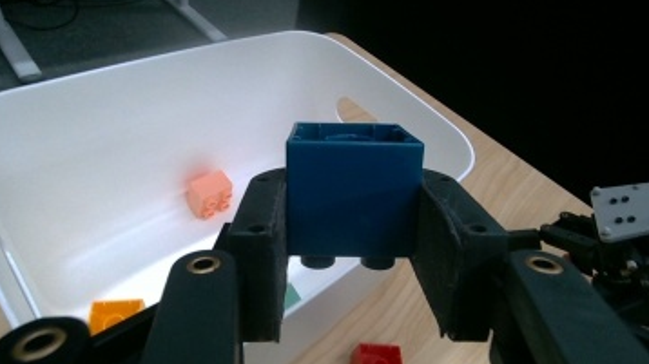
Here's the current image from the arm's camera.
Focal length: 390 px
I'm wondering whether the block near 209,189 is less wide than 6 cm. yep
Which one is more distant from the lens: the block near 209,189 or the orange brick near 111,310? block
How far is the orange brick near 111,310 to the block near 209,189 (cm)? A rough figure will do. 12
